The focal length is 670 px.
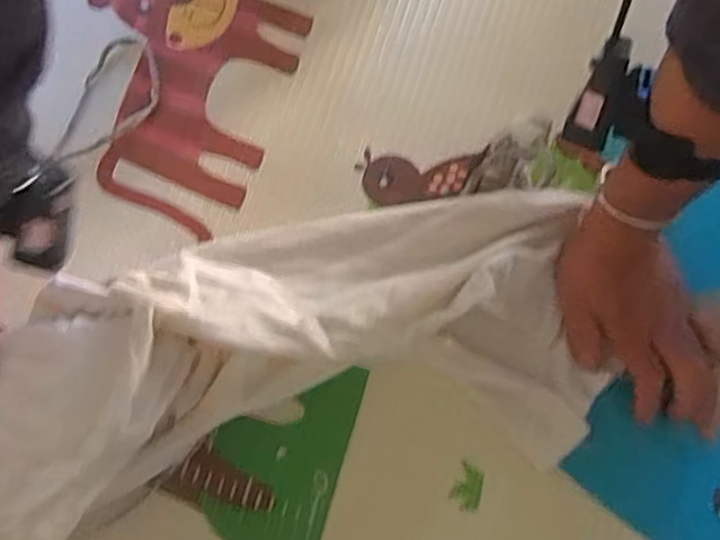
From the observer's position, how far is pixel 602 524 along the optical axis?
0.495 meters

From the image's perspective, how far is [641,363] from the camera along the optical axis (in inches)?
20.65

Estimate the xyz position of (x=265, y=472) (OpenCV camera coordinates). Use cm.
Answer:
(-7.0, 14.8, 48.1)

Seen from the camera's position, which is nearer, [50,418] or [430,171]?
[50,418]

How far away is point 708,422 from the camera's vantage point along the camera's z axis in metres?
0.535

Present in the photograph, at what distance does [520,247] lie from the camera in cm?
53.7

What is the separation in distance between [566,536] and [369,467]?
14.3 cm

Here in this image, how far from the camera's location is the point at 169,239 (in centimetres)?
52.1

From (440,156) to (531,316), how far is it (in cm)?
15.4

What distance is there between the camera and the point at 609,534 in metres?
0.493

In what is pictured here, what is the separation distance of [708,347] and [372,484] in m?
0.274

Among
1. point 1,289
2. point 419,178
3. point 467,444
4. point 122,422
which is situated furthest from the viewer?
point 419,178

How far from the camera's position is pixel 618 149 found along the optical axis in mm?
512

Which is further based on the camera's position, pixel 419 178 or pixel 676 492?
pixel 419 178

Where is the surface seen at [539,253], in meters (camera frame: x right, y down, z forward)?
(0.137, -0.014, 0.551)

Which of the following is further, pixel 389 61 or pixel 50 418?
pixel 389 61

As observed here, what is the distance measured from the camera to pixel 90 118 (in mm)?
544

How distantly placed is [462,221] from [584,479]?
20.6cm

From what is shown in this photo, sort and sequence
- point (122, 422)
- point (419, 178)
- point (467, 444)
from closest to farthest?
point (122, 422) → point (467, 444) → point (419, 178)

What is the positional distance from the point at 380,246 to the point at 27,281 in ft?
0.883

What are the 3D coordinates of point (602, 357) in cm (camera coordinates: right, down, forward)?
(17.8, 6.6, 53.1)

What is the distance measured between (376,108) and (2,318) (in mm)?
353

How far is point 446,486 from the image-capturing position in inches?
19.55
